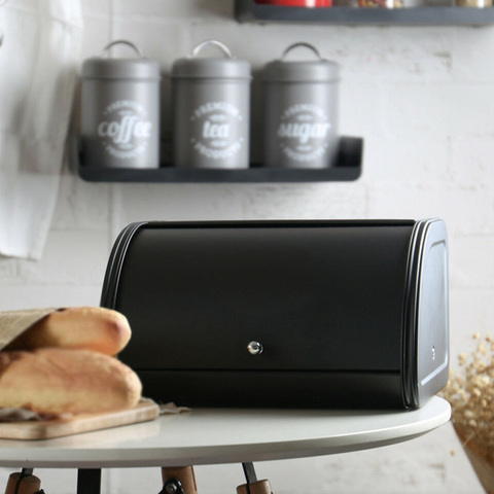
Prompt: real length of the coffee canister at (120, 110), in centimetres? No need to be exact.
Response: about 19 cm

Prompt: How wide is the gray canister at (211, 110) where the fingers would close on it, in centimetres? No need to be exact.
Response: about 11 cm

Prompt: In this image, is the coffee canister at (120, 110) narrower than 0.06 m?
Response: no

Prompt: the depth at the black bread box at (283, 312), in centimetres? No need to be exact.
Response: about 141 cm

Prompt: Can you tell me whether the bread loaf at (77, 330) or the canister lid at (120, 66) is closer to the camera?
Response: the bread loaf

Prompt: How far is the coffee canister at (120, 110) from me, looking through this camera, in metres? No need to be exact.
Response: about 2.03 m

